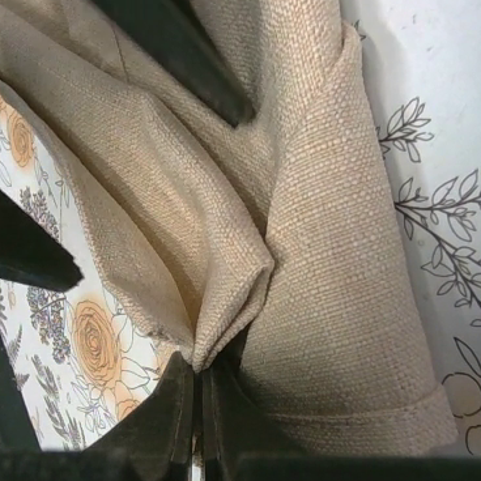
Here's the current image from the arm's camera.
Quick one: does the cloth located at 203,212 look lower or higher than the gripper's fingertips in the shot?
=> higher
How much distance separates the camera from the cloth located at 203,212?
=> 0.122 meters
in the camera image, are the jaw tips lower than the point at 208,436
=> no
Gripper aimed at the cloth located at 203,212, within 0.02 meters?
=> no
